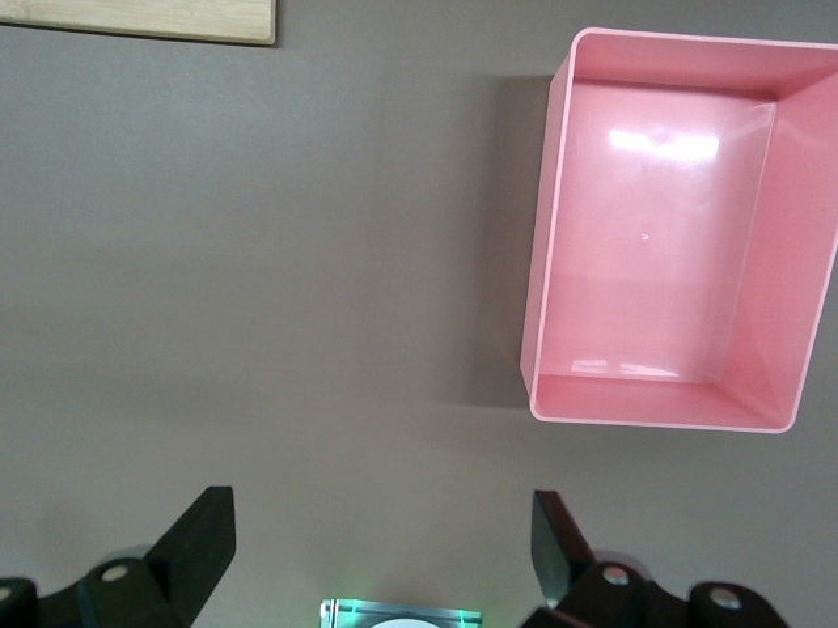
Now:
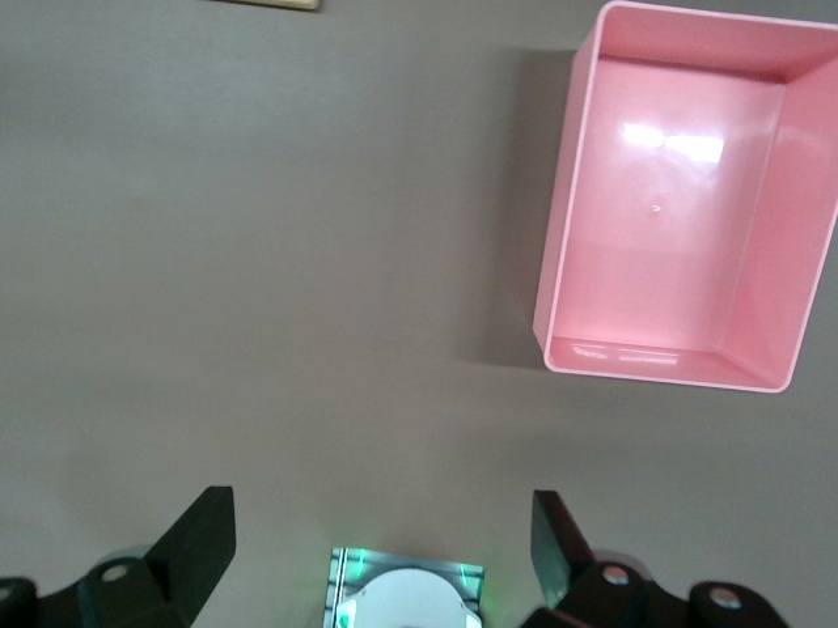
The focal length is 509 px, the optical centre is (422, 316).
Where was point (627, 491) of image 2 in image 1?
[628, 530]
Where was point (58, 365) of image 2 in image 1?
[27, 423]
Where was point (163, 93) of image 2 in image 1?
[118, 139]
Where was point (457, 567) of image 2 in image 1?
[454, 613]
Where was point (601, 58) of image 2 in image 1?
[577, 81]
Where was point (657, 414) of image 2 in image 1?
[656, 449]
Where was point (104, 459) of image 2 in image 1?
[80, 517]
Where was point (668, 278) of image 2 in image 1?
[661, 308]
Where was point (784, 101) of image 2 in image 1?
[777, 118]
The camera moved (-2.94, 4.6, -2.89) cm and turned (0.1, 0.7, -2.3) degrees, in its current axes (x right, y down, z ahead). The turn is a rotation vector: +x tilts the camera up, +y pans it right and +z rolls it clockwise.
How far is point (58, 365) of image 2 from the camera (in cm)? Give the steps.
Match in image 1: (27, 423)
Lens distortion: small
Without the rotation = (27, 423) rotated by (-0.1, -0.7, 2.3) degrees = (13, 409)
Disparity in x = 13 - 58 = -45 px
Pixels from centre = 13 - 422 = -409 px
Depth = (focal length * move right - pixels from centre * move ahead) / disparity = (509 * (-2.94) - (-409) * (-2.89)) / (-45) = (-1496.46 - 1182.01) / (-45) = -2678.47 / (-45) = 59.5 cm
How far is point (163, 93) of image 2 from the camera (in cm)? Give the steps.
Match in image 1: (118, 139)
Lens distortion: small
Without the rotation = (118, 139) rotated by (-0.1, -0.7, 2.3) degrees = (117, 126)
Disparity in x = 117 - 163 = -46 px
Pixels from centre = 117 - 422 = -305 px
Depth = (focal length * move right - pixels from centre * move ahead) / disparity = (509 * (-2.94) - (-305) * (-2.89)) / (-46) = (-1496.46 - 881.45) / (-46) = -2377.91 / (-46) = 51.7 cm
